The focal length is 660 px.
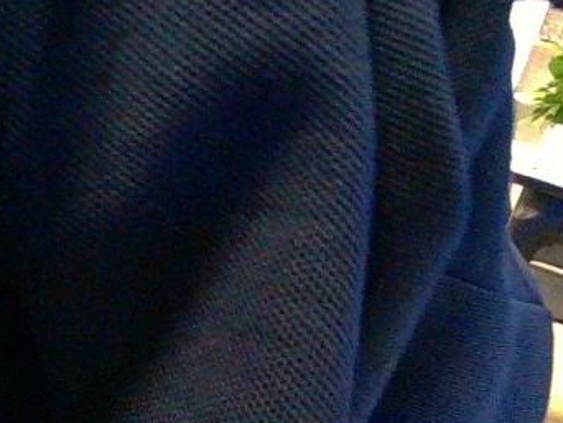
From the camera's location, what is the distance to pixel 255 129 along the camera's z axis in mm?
66

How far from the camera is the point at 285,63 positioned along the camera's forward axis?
64mm

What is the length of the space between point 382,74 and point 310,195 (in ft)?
0.050

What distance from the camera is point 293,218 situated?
0.066m

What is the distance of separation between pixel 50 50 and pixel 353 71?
31 mm

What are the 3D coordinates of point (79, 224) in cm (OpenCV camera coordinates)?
(-2.2, 0.1, 7.0)

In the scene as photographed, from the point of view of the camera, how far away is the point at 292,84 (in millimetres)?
64

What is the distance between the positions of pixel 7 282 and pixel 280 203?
3.7 centimetres

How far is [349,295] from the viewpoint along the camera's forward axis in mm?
67

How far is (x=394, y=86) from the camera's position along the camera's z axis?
0.071 meters

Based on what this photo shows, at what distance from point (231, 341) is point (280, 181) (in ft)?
0.057

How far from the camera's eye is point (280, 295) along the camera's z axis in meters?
0.066

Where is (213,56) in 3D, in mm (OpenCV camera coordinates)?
(-7, -15, 64)

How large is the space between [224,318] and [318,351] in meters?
0.010

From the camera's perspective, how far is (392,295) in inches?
3.00

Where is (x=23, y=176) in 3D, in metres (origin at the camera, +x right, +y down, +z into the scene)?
(-0.028, -0.004, 0.071)

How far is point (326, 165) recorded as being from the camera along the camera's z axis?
0.066 meters
